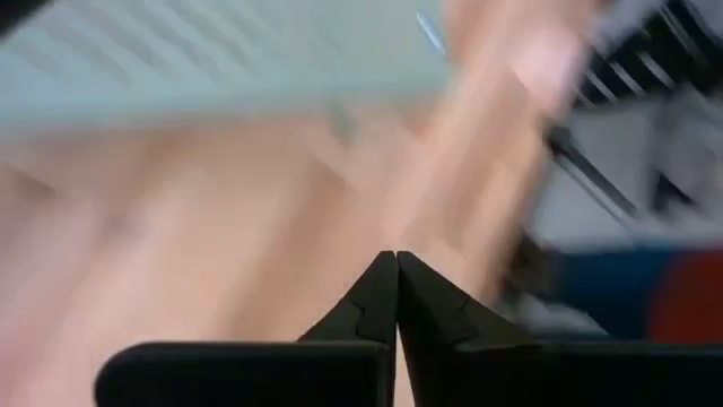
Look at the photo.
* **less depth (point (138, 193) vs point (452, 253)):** point (138, 193)
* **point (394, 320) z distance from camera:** 7 cm
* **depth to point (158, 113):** 28 cm
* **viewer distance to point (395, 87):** 37 cm
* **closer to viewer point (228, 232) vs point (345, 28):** point (228, 232)
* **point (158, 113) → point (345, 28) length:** 19 cm
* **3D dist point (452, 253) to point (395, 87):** 18 cm
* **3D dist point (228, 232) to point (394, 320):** 26 cm
